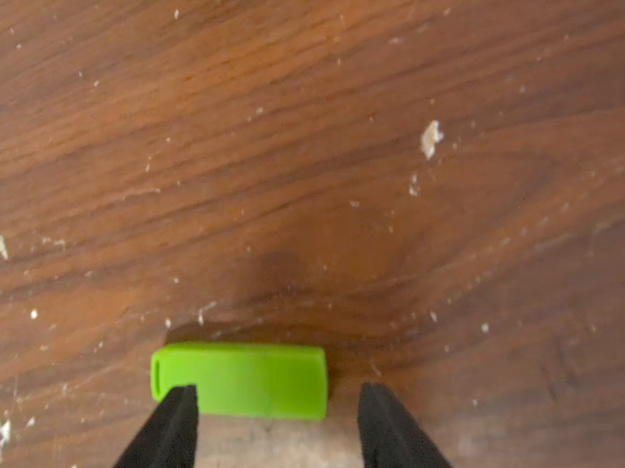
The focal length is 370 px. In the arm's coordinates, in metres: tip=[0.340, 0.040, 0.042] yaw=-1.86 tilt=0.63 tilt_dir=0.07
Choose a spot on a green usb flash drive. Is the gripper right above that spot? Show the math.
Green usb flash drive: at (258, 380)
Going straight down, the gripper lands at: (279, 382)
Offset right in the image ≈ -0.007 m
Offset up in the image ≈ 0.000 m
Image right, in the arm's axes = (cos(yaw), sin(yaw)) = (cos(-1.86), sin(-1.86)) = (-0.285, -0.958)
Image up, in the arm's axes = (-sin(yaw), cos(yaw)) = (0.958, -0.285)
Move = offset right · image right + offset up · image up = -0.007 · (-0.285, -0.958) + 0.000 · (0.958, -0.285) = (0.002, 0.007) m
Goal = tip + move = (0.340, 0.040) + (0.002, 0.007) = (0.342, 0.047) m
Distance to move = √(0.002² + 0.007²) = 0.007 m
Lined up (within 0.02 m)? 0.007 < 0.02, so yes
